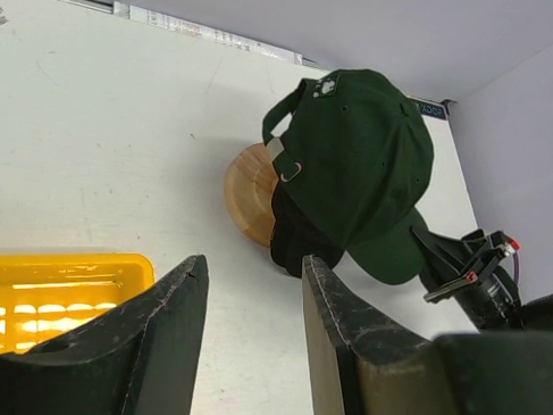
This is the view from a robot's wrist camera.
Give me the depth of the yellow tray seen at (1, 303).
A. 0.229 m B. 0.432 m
B
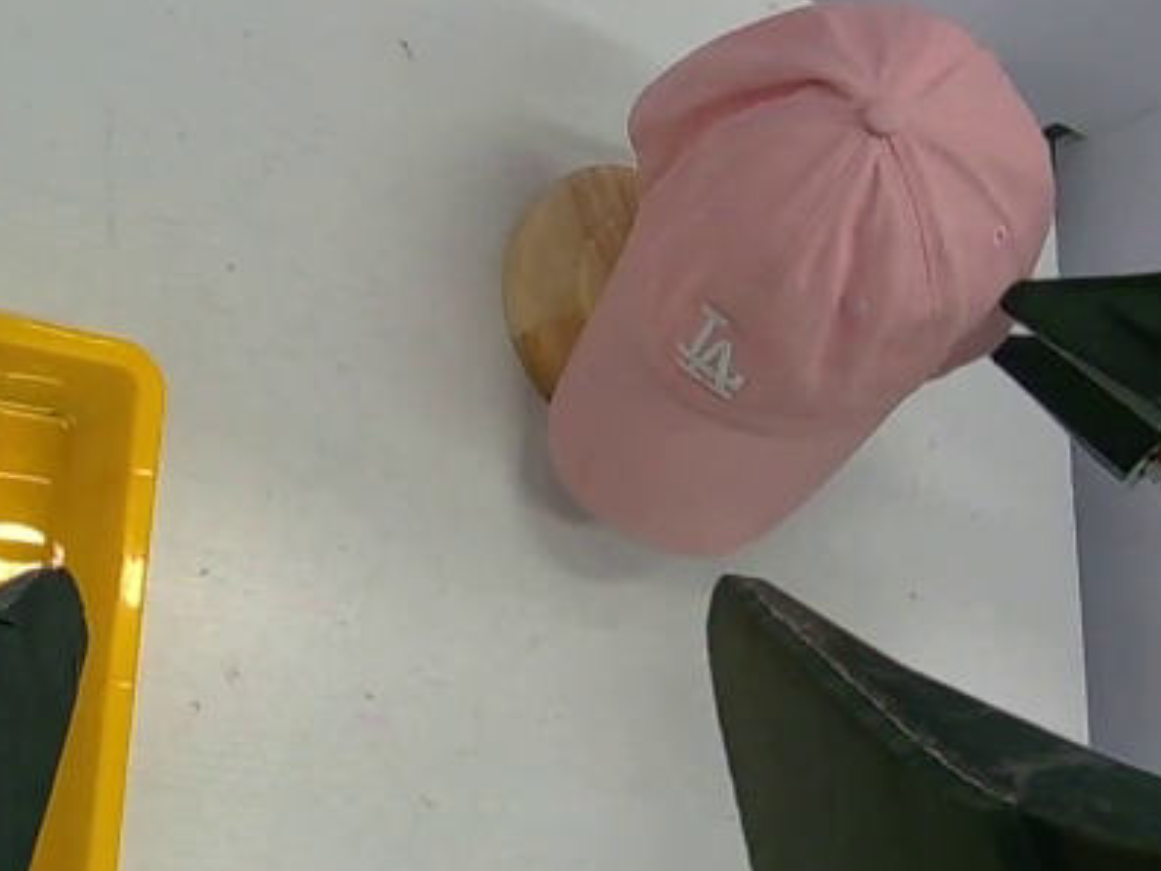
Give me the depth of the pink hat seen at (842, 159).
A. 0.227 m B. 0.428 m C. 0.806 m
B
